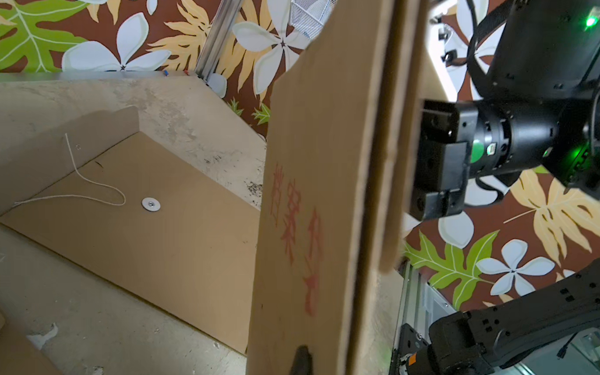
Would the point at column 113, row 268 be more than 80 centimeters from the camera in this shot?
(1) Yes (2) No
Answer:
(2) No
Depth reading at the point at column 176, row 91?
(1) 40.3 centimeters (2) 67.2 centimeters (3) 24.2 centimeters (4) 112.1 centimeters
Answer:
(2) 67.2 centimeters
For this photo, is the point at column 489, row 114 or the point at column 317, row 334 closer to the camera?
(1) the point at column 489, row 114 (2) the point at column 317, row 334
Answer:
(2) the point at column 317, row 334
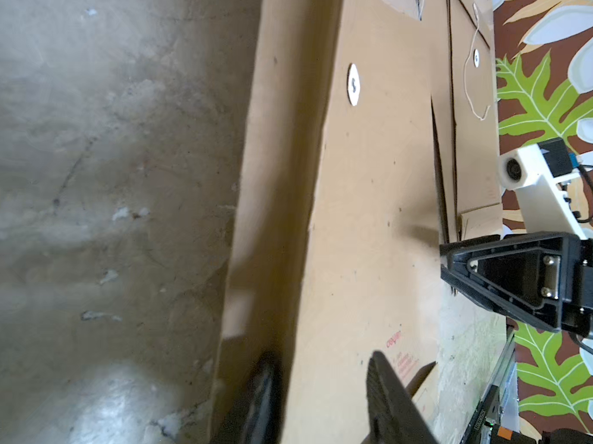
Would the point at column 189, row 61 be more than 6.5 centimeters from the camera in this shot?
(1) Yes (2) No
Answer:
(1) Yes
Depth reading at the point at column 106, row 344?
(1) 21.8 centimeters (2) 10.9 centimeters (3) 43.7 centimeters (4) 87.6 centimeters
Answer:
(2) 10.9 centimeters
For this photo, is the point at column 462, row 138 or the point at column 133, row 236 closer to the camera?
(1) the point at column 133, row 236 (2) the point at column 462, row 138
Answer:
(1) the point at column 133, row 236
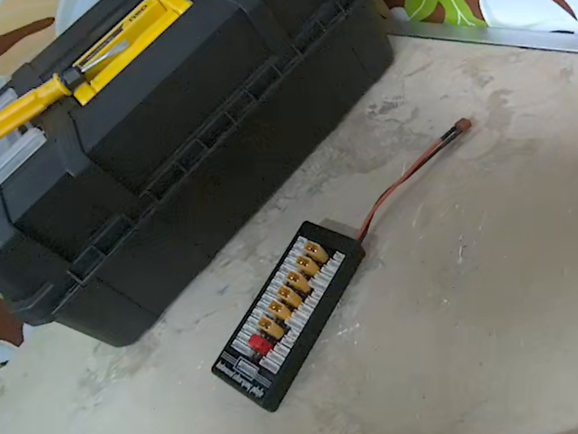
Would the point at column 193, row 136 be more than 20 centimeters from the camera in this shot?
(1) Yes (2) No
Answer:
(1) Yes
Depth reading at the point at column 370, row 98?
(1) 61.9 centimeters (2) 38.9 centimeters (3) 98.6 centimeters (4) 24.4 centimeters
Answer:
(1) 61.9 centimeters
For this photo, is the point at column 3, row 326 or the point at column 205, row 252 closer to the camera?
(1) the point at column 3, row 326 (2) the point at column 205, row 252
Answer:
(2) the point at column 205, row 252
